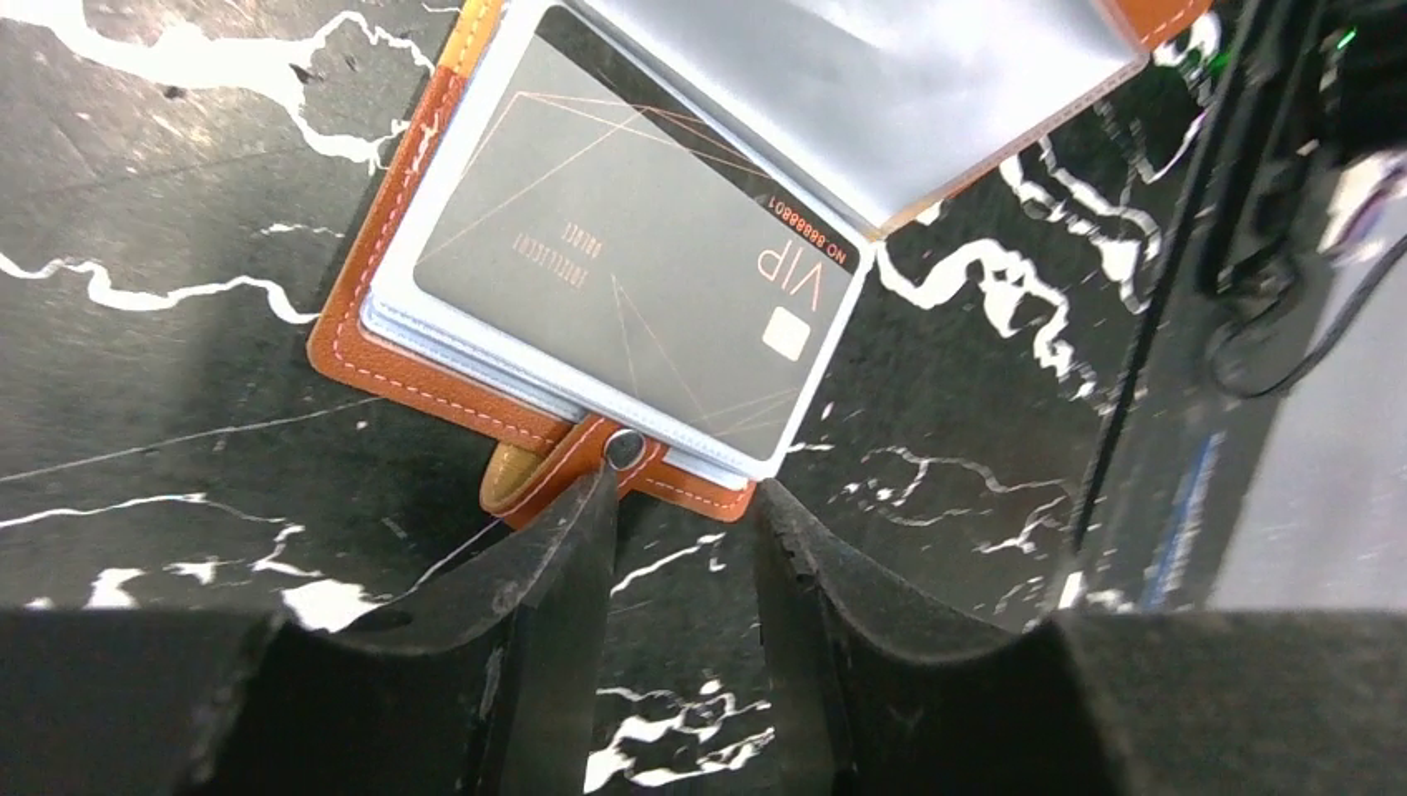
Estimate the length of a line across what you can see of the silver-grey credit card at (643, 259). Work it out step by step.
Real span ≈ 5.3 cm
Endpoints: (586, 374), (711, 127)
Span in the image = √((711 - 586)² + (374 - 127)²) = 277 px
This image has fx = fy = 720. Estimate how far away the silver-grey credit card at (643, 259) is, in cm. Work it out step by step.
Depth = focal length × real span / span in the image = 720 × 5.3 / 277 = 13.8 cm
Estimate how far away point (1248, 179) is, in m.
0.269
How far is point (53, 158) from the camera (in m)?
0.104
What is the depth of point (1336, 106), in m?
0.269
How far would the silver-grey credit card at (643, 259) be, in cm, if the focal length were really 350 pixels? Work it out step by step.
Depth = focal length × real span / span in the image = 350 × 5.3 / 277 = 6.7 cm
